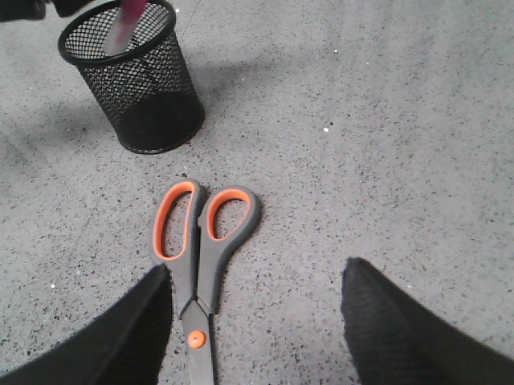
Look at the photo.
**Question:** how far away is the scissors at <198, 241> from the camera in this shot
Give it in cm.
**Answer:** 27.1 cm.

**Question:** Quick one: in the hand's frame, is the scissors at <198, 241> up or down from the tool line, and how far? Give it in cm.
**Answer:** Down by 6.1 cm.

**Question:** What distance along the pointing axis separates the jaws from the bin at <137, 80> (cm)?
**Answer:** 20.3 cm.

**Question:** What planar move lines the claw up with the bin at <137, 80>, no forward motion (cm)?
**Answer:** Left by 8.8 cm; up by 4.0 cm.

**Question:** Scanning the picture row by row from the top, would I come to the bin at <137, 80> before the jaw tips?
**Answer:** Yes.

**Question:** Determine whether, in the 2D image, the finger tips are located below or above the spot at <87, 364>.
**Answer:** Above.

